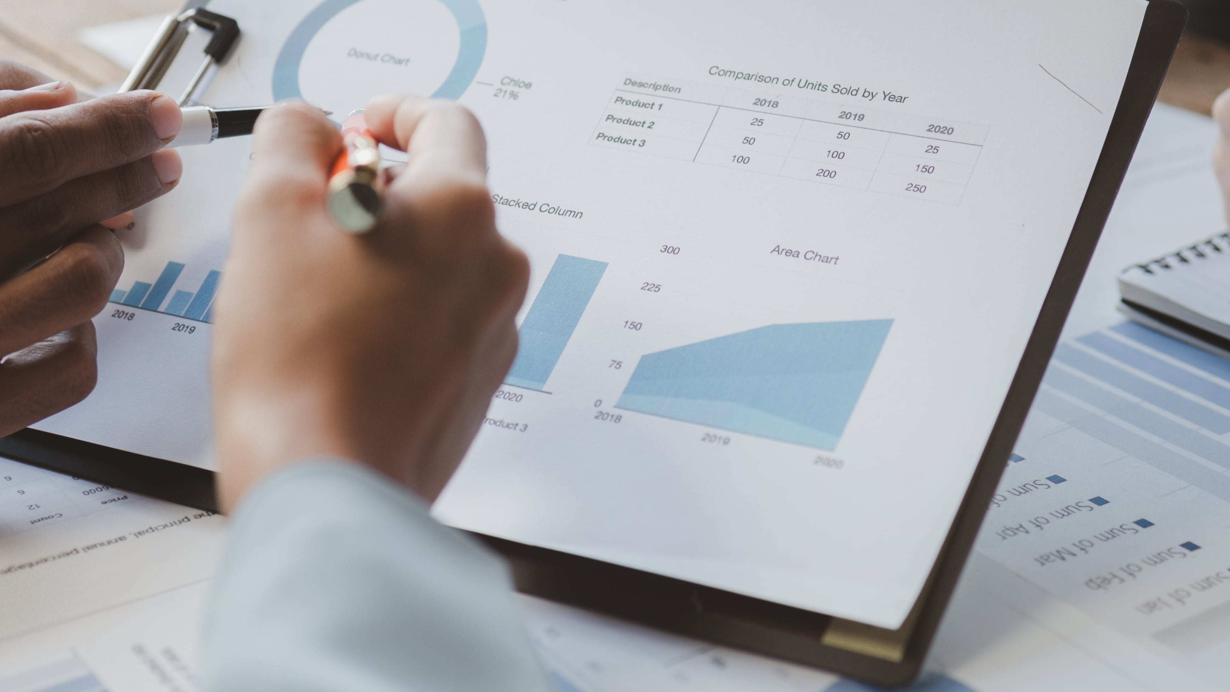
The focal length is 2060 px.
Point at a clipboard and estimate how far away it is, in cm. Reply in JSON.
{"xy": [687, 595], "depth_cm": 56.4}
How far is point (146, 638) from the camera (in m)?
0.56
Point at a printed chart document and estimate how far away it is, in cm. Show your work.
Pixel: (678, 225)
Edge pixels: (191, 154), (1050, 278)
Span in the image = √((1050 − 191)² + (278 − 154)²) = 868 px
Real span ≈ 26.8 cm
Distance from the camera = focal length × real span ÷ span in the image = 2060 × 26.8 ÷ 868 = 63.6 cm
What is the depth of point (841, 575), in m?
0.55
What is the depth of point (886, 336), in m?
0.60
